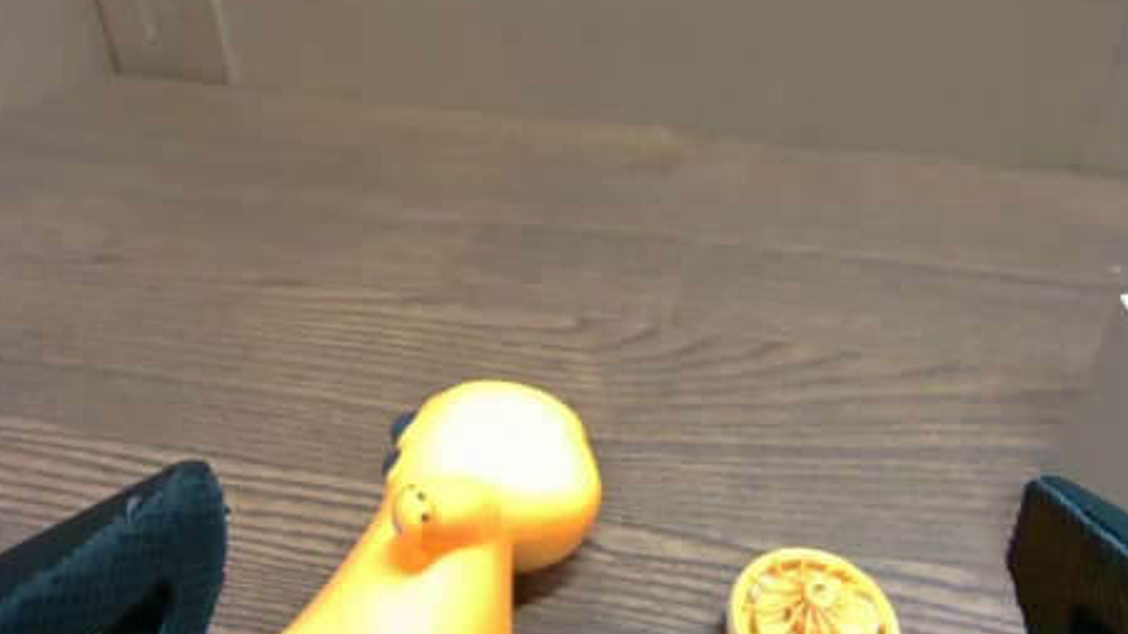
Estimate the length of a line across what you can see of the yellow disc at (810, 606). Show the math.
Physical span ~ 4.9 cm
Edge pixels: (729, 606), (889, 606)
Apparent span = 889 - 729 = 160 px
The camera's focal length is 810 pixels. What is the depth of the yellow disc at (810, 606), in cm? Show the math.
Distance from the camera = focal length * physical span / apparent span = 810 * 4.9 / 160 = 24.8 cm
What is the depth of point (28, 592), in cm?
6.5
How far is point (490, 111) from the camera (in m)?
0.64
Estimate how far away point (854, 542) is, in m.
0.30
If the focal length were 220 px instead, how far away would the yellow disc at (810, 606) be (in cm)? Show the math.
Distance from the camera = focal length * physical span / apparent span = 220 * 4.9 / 160 = 6.7 cm
